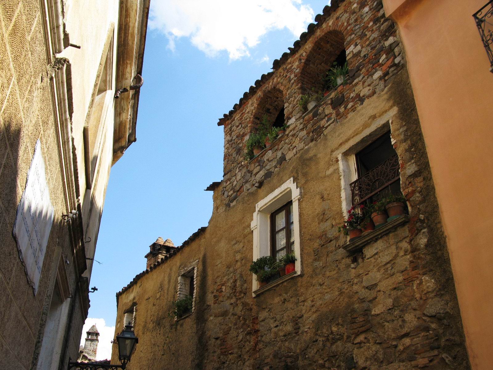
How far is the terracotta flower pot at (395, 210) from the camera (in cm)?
558.6
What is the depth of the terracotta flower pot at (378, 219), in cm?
574.2
